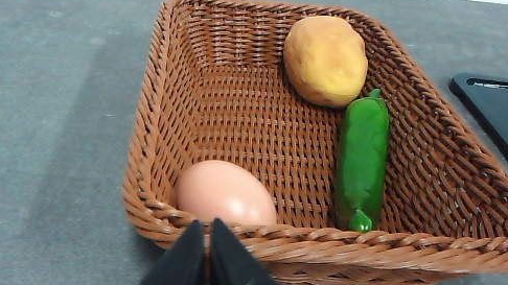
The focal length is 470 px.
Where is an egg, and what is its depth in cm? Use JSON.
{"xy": [214, 189], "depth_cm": 23.9}
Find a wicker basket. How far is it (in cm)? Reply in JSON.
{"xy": [218, 100], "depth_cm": 38.7}
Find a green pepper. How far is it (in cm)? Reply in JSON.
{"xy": [365, 126], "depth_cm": 31.5}
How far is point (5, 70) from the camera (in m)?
0.407
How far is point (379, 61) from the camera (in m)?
0.380
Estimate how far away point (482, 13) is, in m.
0.680
